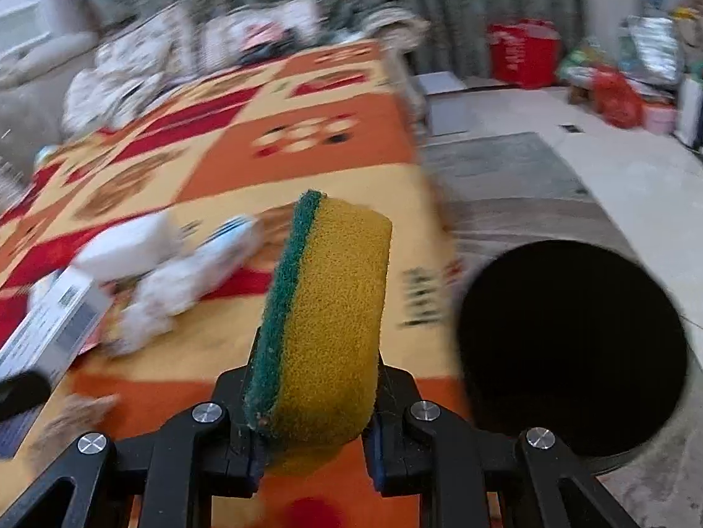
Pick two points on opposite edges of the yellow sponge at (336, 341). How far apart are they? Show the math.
Real size ~ 2.6 cm
Edges: (260, 324), (379, 351)
Size in the image = sqrt((379 - 260)**2 + (351 - 324)**2) = 122 px
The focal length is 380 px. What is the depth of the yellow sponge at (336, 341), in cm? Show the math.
Depth = focal length * real size / size in the image = 380 * 2.6 / 122 = 8.1 cm
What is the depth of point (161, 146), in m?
0.724
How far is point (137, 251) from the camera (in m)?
0.288
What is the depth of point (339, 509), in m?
0.167
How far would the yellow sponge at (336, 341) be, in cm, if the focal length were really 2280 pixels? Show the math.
Depth = focal length * real size / size in the image = 2280 * 2.6 / 122 = 48.6 cm
